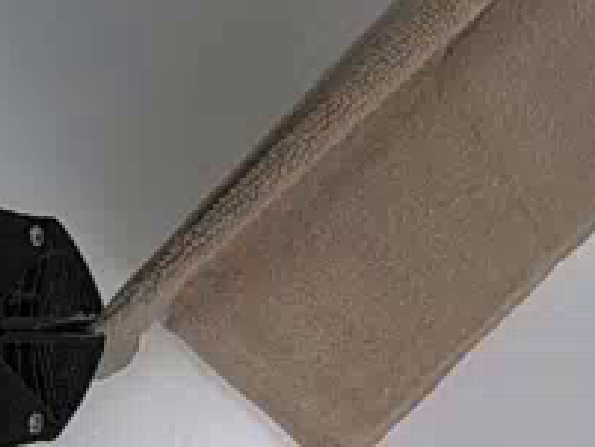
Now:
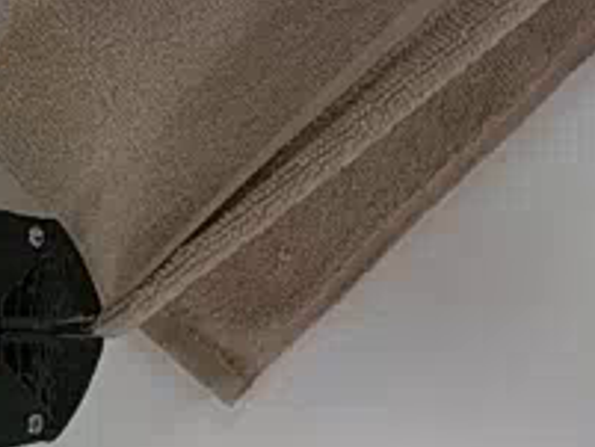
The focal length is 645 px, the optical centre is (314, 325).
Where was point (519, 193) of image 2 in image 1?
[536, 330]
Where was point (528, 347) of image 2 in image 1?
[522, 420]
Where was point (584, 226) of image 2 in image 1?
[566, 349]
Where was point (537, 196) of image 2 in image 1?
[545, 332]
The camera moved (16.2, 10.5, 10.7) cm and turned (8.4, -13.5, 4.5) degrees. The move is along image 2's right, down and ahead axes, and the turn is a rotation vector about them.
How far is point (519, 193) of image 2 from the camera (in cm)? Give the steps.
Match in image 1: (536, 330)
Lens distortion: small
Without the rotation = (536, 330) rotated by (-8.4, 13.5, -4.5) degrees = (732, 406)
Parallax in x = 732 - 519 = 213 px
Pixels from centre = 732 - 314 = 418 px
Depth = (focal length * move right - pixels from centre * move ahead) / parallax = (645 * 16.2 - 418 * 10.7) / 213 = (10449 - 4472.6) / 213 = 5976.4 / 213 = 28.1 cm
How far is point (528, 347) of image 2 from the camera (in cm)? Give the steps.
Match in image 1: (522, 420)
Lens distortion: small
Without the rotation = (522, 420) rotated by (-8.4, 13.5, -4.5) degrees = (731, 511)
Parallax in x = 731 - 528 = 203 px
Pixels from centre = 731 - 314 = 417 px
Depth = (focal length * move right - pixels from centre * move ahead) / parallax = (645 * 16.2 - 417 * 10.7) / 203 = (10449 - 4461.9) / 203 = 5987.1 / 203 = 29.5 cm
